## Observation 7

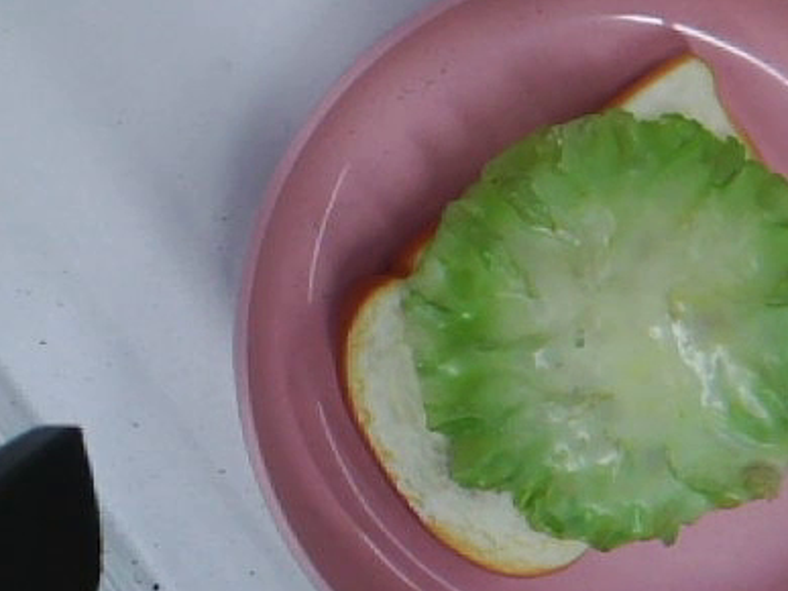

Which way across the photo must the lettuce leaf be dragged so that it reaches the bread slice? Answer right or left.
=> left
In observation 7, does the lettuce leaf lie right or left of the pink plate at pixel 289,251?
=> right
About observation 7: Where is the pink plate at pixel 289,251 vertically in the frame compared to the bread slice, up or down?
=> up
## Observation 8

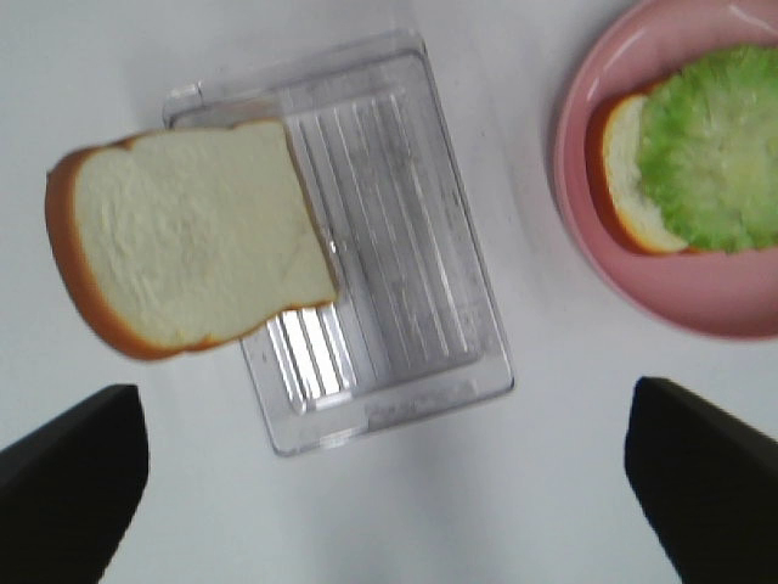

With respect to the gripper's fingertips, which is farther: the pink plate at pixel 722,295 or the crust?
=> pink plate
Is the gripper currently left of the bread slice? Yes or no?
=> no
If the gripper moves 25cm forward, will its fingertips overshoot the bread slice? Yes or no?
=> yes
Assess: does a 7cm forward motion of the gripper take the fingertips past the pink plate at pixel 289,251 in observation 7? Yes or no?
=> no
